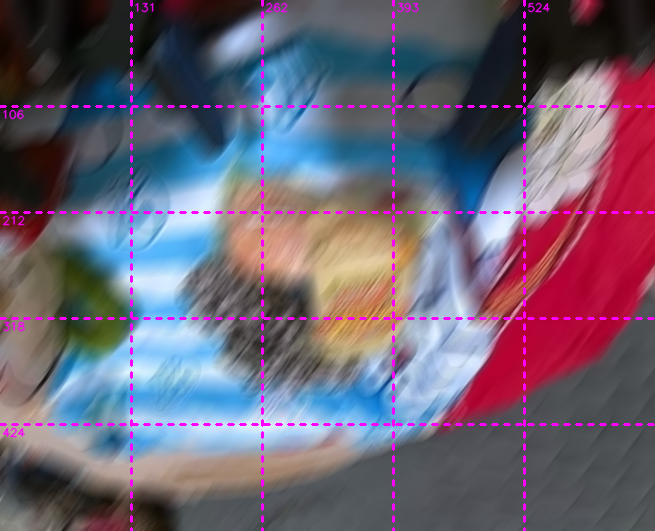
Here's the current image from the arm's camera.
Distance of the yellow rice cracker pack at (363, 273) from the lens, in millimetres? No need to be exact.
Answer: 115
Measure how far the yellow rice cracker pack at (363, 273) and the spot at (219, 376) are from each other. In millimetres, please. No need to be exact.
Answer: 171
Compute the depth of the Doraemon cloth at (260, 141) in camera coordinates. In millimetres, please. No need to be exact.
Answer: 135
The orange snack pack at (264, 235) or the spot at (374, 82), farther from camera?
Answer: orange snack pack at (264, 235)
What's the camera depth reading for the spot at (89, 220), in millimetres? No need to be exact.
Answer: 149
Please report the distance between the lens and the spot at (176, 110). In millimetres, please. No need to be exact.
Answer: 82
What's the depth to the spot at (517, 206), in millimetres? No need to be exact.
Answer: 111
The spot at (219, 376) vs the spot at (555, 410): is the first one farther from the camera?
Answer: no
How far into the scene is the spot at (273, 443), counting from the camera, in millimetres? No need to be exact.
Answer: 233
